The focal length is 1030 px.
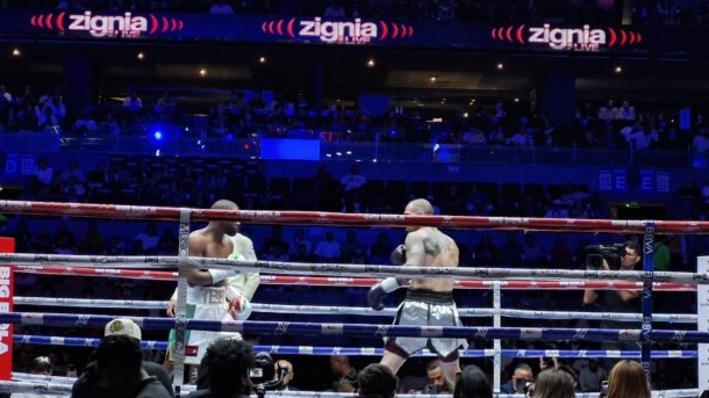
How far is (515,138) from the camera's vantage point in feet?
64.9

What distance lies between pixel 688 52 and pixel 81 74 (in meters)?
13.2

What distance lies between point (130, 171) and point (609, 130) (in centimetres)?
936

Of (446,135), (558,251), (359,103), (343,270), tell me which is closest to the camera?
(343,270)

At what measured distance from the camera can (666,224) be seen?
14.1 ft

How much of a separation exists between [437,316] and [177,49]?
1786 cm

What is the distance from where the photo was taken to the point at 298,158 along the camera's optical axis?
60.9 ft

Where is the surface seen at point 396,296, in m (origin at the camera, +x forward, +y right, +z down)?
(14.66, 0.60, 1.38)

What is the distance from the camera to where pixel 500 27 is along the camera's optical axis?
2175cm

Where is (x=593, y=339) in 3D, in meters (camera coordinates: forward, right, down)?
(4.15, 0.96, 0.56)

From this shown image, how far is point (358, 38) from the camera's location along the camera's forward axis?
21367 mm

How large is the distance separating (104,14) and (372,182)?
22.8ft

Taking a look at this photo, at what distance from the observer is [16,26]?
2111cm

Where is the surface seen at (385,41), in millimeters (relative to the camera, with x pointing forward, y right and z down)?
(21531, 643, -3301)

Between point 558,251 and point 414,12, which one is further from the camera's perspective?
point 414,12

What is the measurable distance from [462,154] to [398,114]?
3370 millimetres

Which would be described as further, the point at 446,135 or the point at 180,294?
the point at 446,135

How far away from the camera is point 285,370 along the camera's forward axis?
5.64 metres

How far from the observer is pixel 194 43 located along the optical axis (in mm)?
21660

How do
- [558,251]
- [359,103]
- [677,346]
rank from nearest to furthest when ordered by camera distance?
[677,346]
[558,251]
[359,103]

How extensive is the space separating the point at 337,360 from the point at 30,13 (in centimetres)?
1509

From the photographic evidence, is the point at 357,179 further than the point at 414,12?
No

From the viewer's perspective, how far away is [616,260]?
5.91 metres
